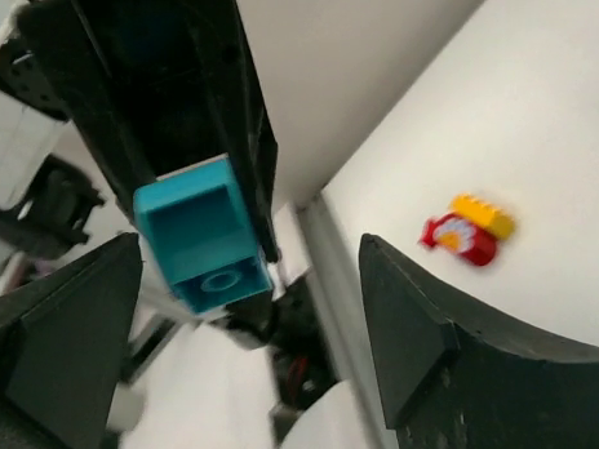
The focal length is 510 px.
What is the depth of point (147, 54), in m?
0.214
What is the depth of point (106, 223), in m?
0.812
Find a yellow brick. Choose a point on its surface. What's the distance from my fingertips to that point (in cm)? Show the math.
Where the fingertips would meet: at (248, 244), depth ~ 14.9 cm
Yellow brick: at (470, 208), depth ~ 52.9 cm
Forward = object depth - fingertip depth = 52.9 - 14.9 = 38.0 cm
Right of the fingertips ~ 21.7 cm
Down from the fingertips ~ 1.1 cm
Straight-line distance = sqrt(forward**2 + right**2 + down**2) = sqrt(38.0**2 + 21.7**2 + 1.1**2) = 43.8 cm
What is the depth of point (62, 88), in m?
0.193
